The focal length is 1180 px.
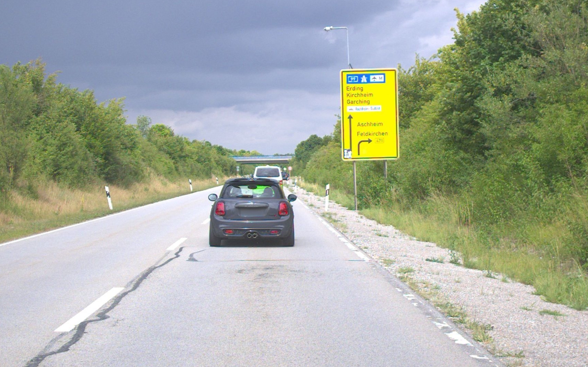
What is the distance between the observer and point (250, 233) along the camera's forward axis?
74.4ft

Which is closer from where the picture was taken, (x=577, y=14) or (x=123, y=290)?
(x=123, y=290)

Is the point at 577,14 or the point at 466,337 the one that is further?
the point at 577,14

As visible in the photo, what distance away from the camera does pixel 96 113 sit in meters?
73.8

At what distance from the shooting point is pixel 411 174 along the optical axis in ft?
146

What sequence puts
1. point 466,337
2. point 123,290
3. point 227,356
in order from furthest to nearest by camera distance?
point 123,290 → point 466,337 → point 227,356

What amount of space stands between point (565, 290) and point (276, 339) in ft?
21.3

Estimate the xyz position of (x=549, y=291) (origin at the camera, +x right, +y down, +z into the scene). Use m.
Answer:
(3.58, 1.51, 16.54)

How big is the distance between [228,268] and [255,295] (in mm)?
3776

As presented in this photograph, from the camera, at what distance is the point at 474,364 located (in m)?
9.34

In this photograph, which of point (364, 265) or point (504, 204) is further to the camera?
point (504, 204)

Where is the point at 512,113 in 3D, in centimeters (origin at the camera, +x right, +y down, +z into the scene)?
(549, -174, 2962)

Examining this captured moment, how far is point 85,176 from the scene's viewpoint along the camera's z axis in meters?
61.3

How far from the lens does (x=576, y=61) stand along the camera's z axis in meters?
27.2

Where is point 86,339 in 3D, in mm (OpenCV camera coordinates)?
(-1867, 1391, 10548)

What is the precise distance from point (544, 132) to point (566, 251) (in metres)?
5.02

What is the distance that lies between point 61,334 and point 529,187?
60.5 feet

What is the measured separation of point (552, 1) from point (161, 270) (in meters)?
18.3

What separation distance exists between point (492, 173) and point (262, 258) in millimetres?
16194

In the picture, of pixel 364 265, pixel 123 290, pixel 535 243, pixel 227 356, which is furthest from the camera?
pixel 535 243

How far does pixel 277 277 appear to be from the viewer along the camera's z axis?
1698 cm

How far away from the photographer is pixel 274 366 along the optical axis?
912 cm

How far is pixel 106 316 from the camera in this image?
489 inches
